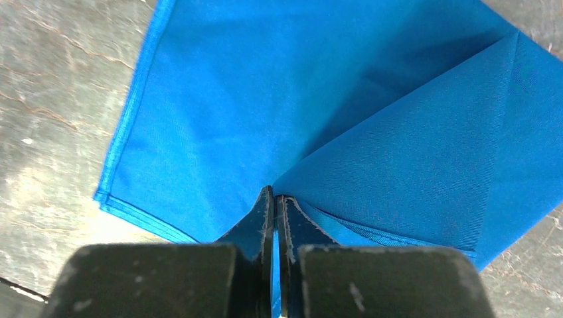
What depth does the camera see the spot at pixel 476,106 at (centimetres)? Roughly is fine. I'd estimate 16 centimetres.
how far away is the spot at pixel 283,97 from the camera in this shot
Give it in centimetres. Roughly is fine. Close to 18 centimetres.
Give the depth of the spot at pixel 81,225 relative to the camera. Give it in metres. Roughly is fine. 0.23 metres.
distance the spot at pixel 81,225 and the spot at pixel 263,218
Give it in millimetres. I'd say 210 millimetres.
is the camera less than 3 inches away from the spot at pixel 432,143 No
